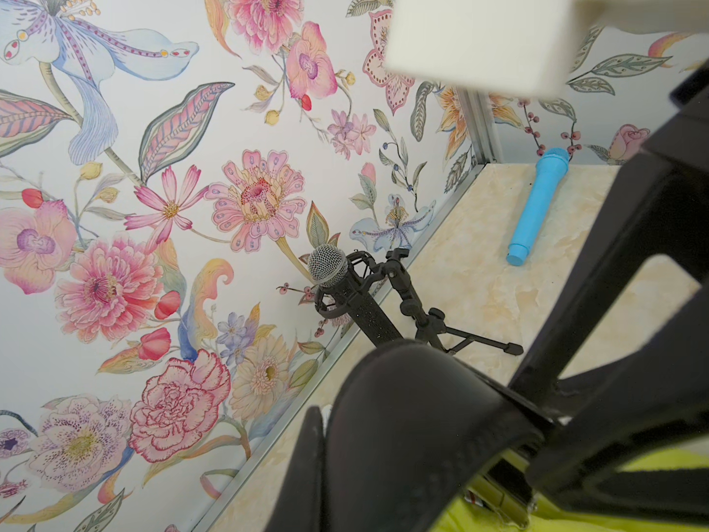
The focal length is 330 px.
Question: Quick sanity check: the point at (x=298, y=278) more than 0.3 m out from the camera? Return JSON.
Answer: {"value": true}

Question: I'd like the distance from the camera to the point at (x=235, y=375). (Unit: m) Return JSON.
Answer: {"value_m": 0.505}

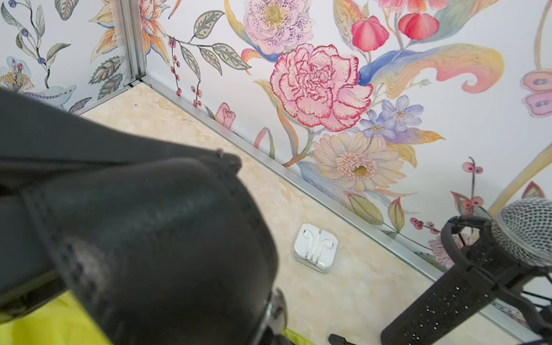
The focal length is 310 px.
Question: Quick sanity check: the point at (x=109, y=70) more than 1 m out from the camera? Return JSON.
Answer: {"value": false}

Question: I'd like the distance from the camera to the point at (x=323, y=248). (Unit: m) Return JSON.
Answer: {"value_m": 0.482}

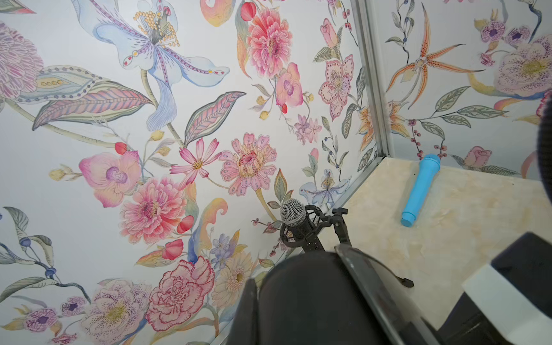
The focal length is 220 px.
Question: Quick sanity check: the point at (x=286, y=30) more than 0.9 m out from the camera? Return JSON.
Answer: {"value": false}

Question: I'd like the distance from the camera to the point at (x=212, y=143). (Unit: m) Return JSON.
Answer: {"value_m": 0.436}

